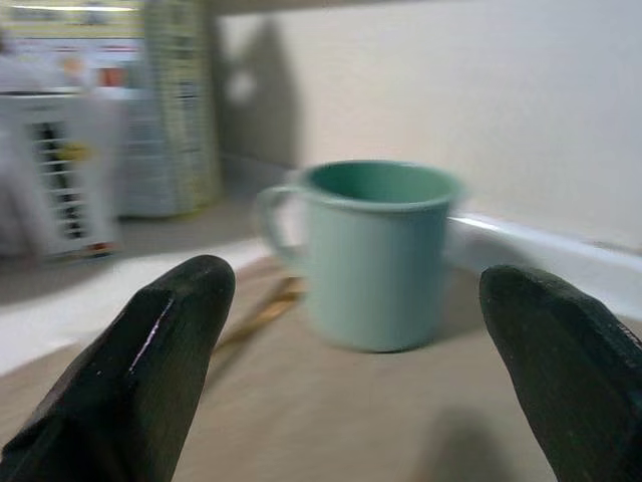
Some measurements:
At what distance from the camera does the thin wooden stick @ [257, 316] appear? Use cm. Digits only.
23.5
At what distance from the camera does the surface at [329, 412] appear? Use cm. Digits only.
17.6
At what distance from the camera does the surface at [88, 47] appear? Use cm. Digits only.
30.0
